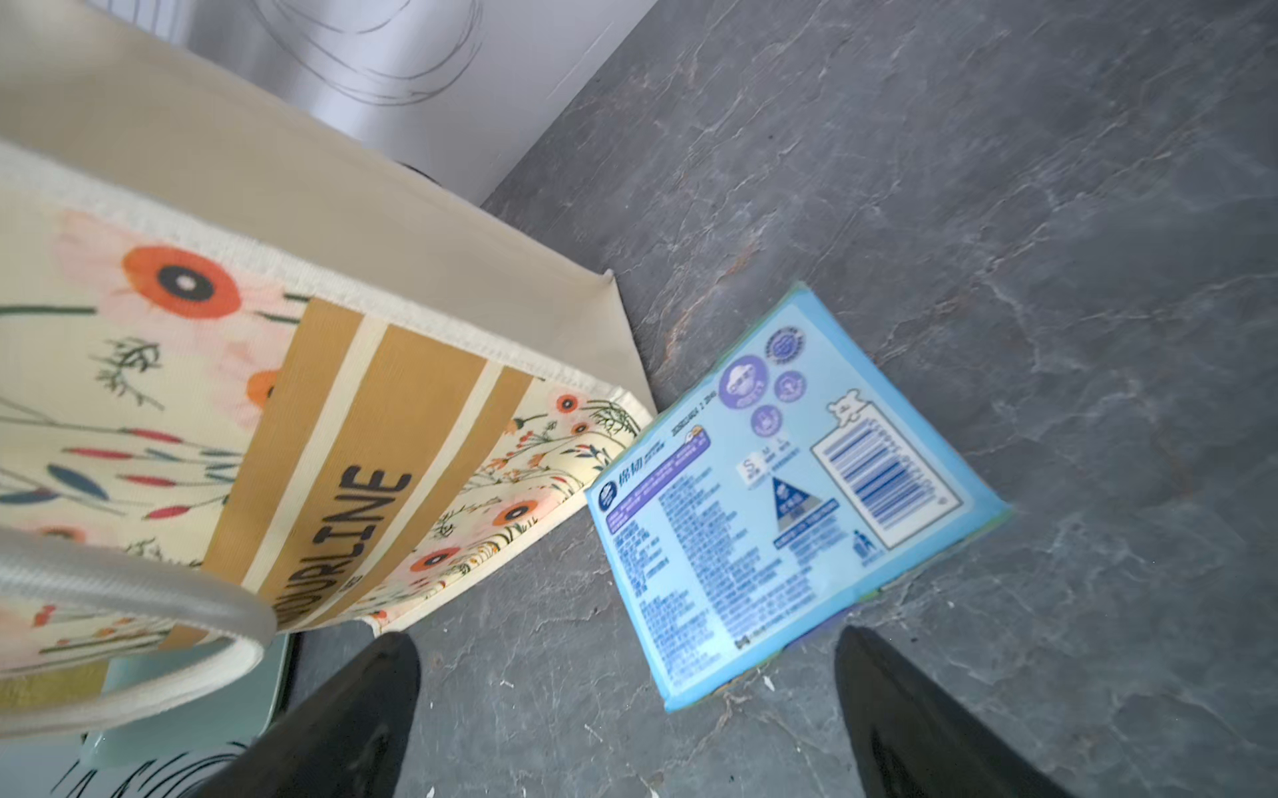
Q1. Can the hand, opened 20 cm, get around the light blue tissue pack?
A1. yes

